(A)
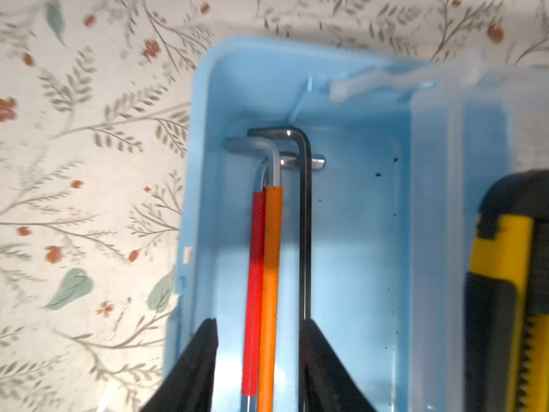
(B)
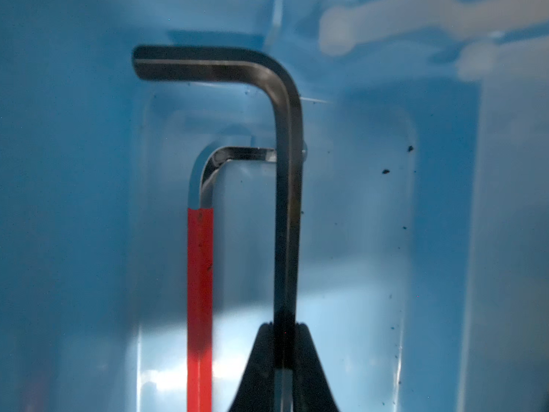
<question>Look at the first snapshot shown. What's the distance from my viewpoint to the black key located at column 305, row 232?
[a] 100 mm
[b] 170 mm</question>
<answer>b</answer>
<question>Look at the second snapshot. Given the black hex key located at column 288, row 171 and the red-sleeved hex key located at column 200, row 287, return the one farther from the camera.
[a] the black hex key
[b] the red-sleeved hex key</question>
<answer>b</answer>
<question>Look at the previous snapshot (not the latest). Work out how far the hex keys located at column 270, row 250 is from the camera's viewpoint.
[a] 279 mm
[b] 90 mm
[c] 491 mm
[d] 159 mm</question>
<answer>d</answer>
